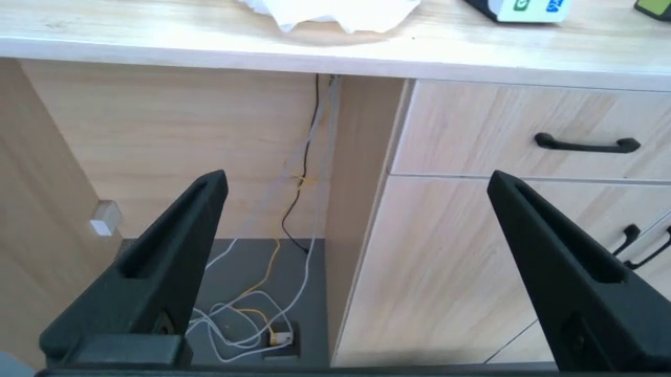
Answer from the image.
So is the point at (324, 154) further from the camera than 43 cm, would you say? Reply YES or NO. YES
Of the point at (225, 274) and the point at (480, 302), which lies nearer to the camera? The point at (480, 302) is nearer.
From this vantage point, how far off is the point at (89, 235)? Maybe 105.4 cm.
Estimate how far from the lens the point at (437, 159) is. It's about 41.3 cm away.
Find the distance between the point at (80, 124) and the camera. Around 92.7 cm.
How far do you reckon the point at (480, 302) is from the point at (89, 235)? 109.0 cm or so.
